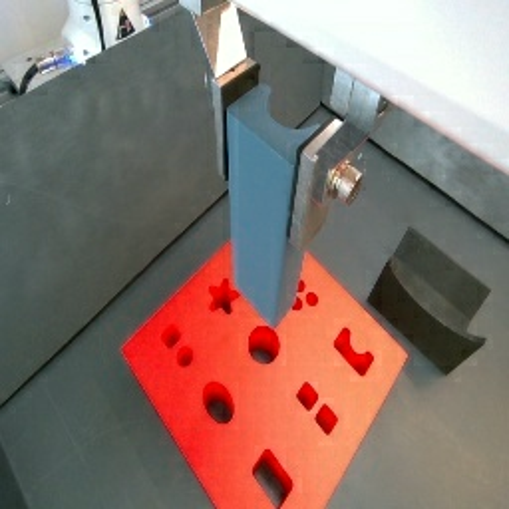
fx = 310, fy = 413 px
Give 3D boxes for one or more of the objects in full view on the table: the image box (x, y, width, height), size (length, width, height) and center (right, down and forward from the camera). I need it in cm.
1. black curved block: [368, 229, 121, 145], [11.8, 10.9, 6.3], [23.6, 3.6, 41.5] cm

